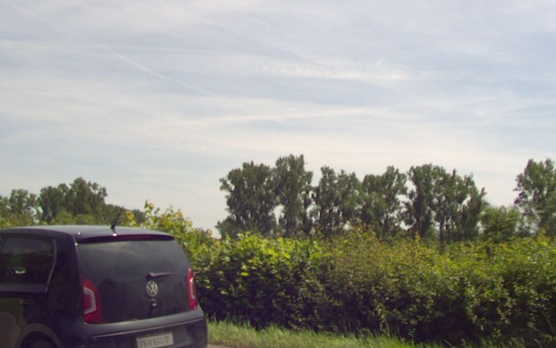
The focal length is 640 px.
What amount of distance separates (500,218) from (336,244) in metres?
22.0

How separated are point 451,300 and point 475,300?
0.32 metres

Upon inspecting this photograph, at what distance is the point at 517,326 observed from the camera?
7815mm

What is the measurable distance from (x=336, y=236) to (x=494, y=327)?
3538 mm

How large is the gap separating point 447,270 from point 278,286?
4.67 m

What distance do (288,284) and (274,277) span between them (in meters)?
0.11

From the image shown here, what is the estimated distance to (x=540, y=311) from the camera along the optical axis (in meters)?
7.83

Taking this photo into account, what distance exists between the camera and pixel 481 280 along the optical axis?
8520 millimetres

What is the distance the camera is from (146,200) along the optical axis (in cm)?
1247

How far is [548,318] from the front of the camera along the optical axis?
7738 mm

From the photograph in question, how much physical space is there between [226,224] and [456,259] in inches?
235

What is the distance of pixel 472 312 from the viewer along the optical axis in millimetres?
8321

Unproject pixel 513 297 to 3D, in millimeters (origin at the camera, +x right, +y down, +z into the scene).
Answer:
(2890, 1486, 8051)

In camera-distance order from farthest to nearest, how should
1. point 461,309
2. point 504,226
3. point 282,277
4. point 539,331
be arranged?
1. point 504,226
2. point 461,309
3. point 539,331
4. point 282,277

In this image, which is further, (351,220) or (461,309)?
(351,220)

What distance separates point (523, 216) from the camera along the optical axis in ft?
102

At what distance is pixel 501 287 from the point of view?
27.0 ft

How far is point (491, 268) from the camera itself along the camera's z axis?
8.74 metres

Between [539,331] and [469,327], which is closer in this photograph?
[539,331]

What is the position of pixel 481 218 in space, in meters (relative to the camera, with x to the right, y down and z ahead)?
(9.68, 2.11, 31.36)

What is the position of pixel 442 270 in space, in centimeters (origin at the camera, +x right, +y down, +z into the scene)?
(221, 128, 876)

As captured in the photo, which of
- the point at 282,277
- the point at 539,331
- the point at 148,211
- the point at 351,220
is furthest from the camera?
the point at 148,211

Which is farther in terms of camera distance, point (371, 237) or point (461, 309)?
point (371, 237)
